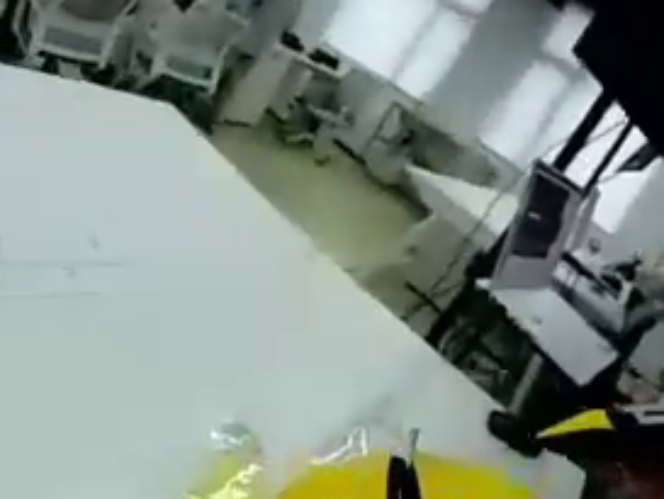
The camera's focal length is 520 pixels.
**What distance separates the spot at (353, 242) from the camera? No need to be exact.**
345 centimetres or so.

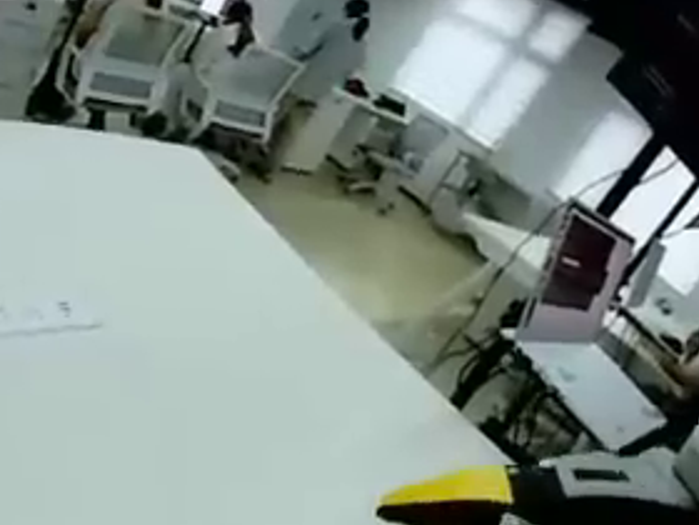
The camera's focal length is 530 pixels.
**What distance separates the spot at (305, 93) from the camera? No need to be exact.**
365 centimetres or so.

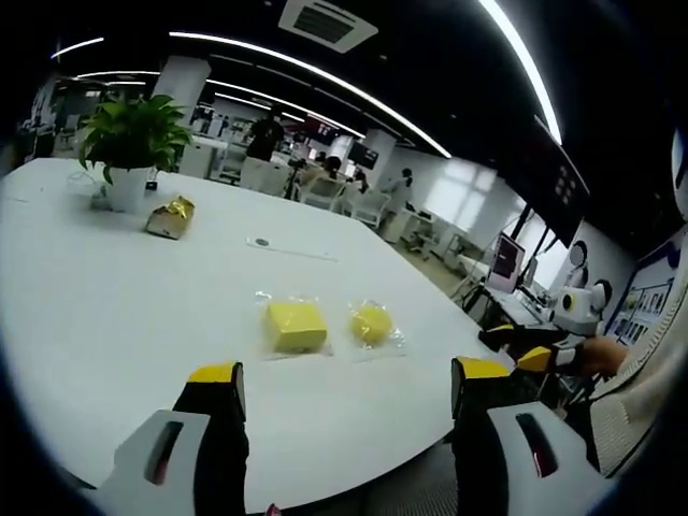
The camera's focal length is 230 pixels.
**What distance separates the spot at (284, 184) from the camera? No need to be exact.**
315 centimetres or so.

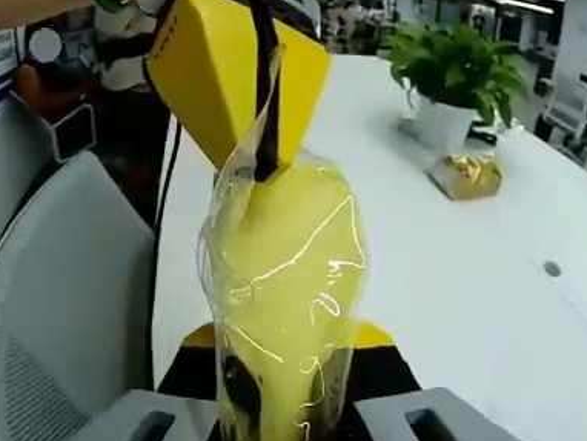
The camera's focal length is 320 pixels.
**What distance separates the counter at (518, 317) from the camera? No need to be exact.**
36 centimetres or so.

